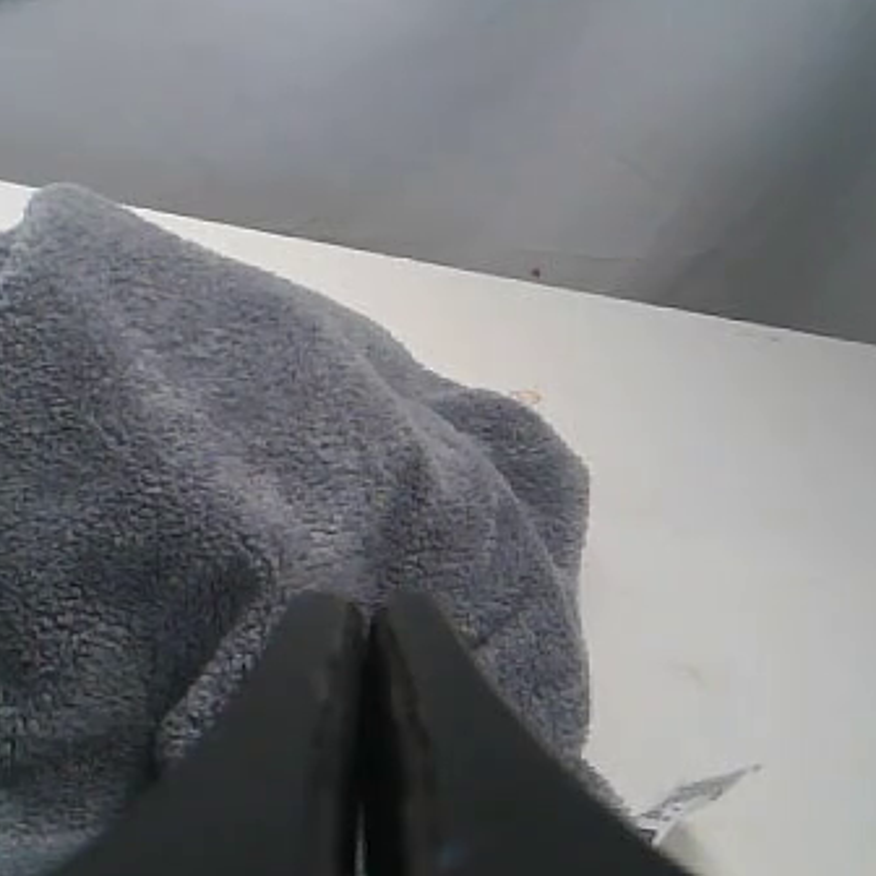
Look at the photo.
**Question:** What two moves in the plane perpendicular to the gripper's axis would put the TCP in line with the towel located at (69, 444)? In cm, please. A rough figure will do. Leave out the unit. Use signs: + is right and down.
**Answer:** (-7, 5)

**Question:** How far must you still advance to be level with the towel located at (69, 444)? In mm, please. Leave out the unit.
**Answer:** 191

